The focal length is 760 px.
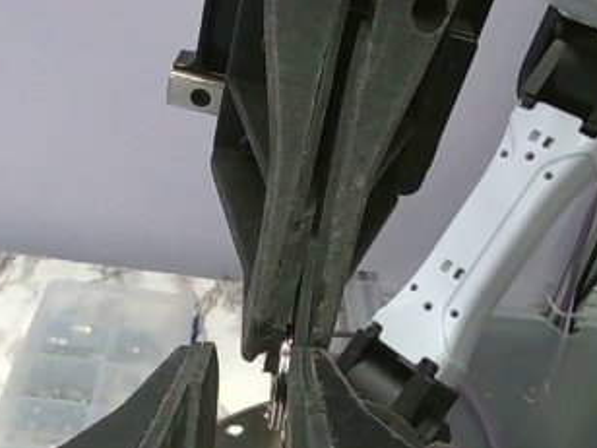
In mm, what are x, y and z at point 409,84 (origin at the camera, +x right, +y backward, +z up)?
(24, -164, 29)

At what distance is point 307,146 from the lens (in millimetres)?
159

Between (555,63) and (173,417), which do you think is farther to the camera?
(555,63)

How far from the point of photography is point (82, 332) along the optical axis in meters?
0.642

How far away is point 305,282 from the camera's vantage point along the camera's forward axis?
0.159 meters

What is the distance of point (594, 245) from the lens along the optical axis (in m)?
0.806

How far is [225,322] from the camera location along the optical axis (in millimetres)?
746

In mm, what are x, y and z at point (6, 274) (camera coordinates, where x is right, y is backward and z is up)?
(-291, -750, -50)

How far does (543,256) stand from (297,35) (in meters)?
0.734

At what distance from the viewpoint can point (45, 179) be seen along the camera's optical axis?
2.542 ft

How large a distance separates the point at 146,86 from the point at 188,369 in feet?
2.077

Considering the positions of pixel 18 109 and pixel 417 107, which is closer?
pixel 417 107

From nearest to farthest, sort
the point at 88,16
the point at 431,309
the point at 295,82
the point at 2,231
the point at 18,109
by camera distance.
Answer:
1. the point at 295,82
2. the point at 431,309
3. the point at 88,16
4. the point at 18,109
5. the point at 2,231

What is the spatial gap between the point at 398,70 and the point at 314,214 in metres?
0.035

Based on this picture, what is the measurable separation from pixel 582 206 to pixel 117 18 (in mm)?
506

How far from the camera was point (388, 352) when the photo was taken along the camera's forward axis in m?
0.506

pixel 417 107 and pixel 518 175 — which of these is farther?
pixel 518 175

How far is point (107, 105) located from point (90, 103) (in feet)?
0.055

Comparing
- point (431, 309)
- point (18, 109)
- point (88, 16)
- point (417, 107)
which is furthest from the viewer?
point (18, 109)

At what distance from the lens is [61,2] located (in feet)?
2.248

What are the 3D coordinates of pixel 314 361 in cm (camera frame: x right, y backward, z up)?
(0.3, -13.2, -2.4)

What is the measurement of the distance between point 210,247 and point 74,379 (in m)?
0.262

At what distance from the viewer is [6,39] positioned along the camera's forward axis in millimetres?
702
